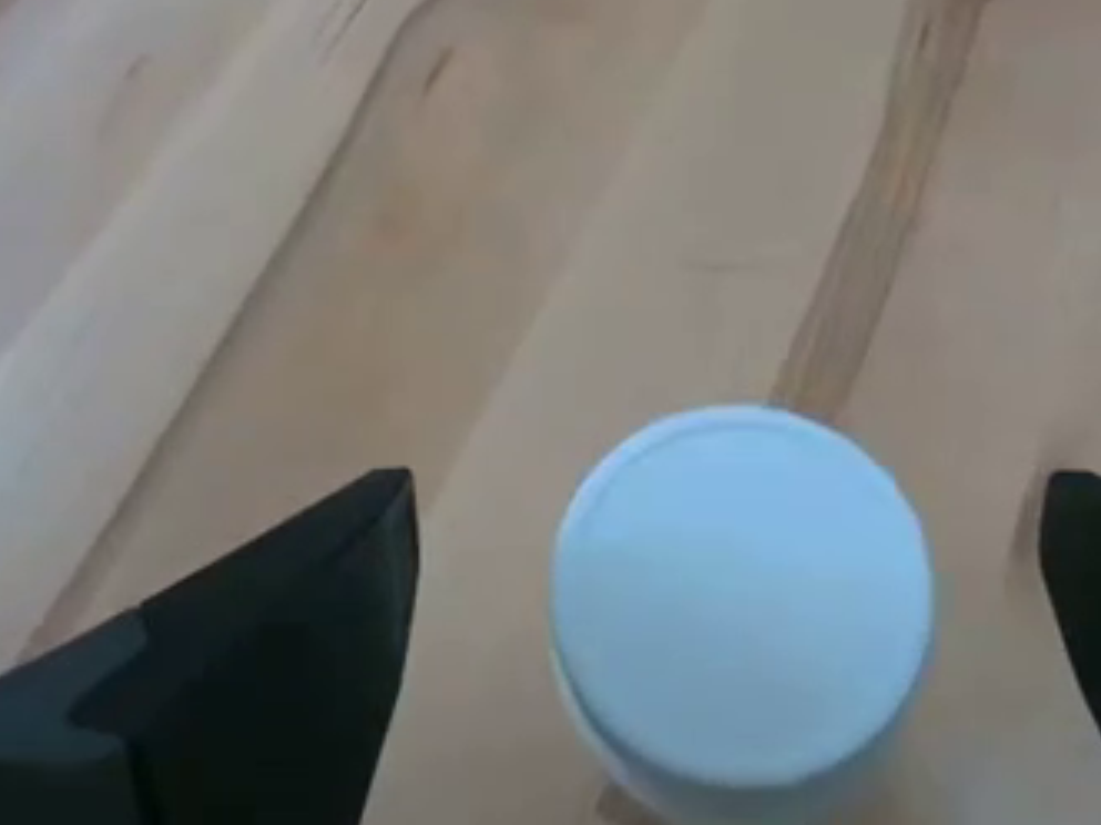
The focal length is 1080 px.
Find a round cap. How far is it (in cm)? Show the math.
Location: (743, 567)
Edge pixels: (741, 407), (741, 786)
Apparent size = 786 − 407 = 379 px
Actual size ≈ 3.5 cm
Depth = focal length × actual size ÷ apparent size = 1080 × 3.5 ÷ 379 = 10.0 cm
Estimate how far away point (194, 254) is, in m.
0.21
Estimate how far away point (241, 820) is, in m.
0.07
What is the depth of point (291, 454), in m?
0.19
